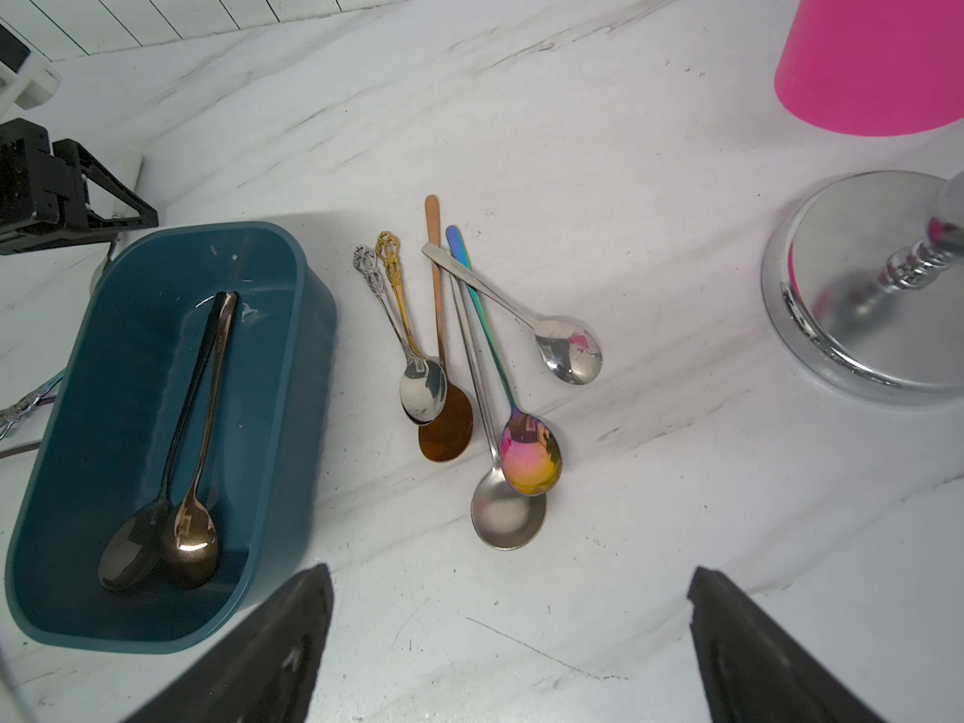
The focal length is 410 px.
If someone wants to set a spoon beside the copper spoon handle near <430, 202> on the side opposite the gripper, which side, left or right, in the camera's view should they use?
Left.

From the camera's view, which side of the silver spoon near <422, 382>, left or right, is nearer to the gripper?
Right.

